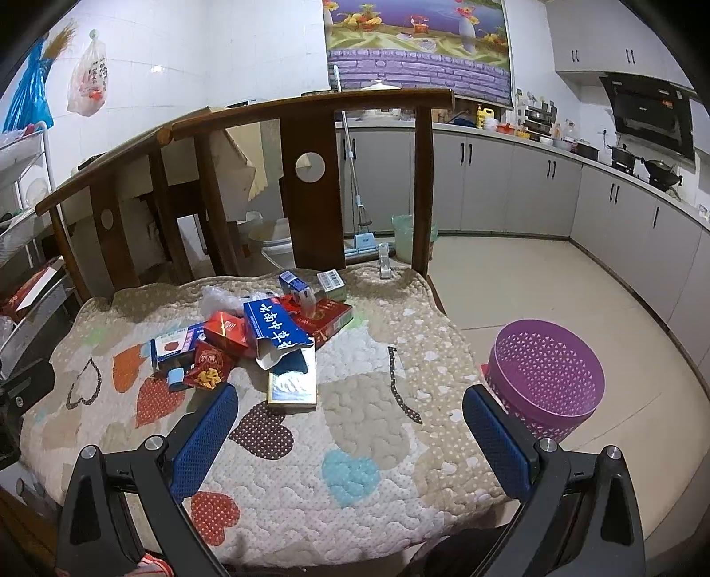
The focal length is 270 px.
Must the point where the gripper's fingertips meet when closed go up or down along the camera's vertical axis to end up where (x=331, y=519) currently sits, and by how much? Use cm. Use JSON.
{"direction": "down", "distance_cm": 15.6}

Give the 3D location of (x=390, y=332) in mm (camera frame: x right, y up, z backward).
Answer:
(58, -37, -385)

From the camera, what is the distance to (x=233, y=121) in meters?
0.336

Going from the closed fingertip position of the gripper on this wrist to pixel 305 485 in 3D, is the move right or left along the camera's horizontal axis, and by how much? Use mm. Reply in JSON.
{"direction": "left", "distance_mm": 43}

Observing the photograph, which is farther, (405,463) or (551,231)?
(551,231)

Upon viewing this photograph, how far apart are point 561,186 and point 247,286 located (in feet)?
7.404

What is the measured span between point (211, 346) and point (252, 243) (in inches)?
30.66

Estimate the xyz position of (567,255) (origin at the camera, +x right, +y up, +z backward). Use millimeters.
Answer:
(1650, 386, -1552)

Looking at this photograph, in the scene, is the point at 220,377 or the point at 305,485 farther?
the point at 220,377

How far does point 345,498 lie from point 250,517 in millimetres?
93

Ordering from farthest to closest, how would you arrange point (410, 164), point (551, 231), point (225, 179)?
point (551, 231) > point (410, 164) > point (225, 179)

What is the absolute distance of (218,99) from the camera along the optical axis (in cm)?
147.7

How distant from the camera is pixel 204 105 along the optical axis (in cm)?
144.9

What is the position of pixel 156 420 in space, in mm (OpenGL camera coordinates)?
(-245, -144, -261)

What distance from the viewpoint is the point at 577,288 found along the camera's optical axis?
120.6 cm

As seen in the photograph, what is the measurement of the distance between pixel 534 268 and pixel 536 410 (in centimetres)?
149.8

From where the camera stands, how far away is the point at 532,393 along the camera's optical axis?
1.489 ft

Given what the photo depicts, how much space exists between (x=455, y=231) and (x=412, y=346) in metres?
1.633

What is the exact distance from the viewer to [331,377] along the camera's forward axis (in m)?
0.327

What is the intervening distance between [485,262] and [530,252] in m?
0.465

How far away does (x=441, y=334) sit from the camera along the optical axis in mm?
367

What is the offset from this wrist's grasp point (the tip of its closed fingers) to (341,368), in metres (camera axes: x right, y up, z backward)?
(-0.012, -0.042, -0.208)

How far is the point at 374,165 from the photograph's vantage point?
1.464 meters

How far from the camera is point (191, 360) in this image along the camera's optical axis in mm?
327

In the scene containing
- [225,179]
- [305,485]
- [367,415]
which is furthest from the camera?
[225,179]

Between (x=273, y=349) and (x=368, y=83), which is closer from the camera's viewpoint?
(x=273, y=349)

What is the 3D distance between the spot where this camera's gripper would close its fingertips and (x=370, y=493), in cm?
15.8
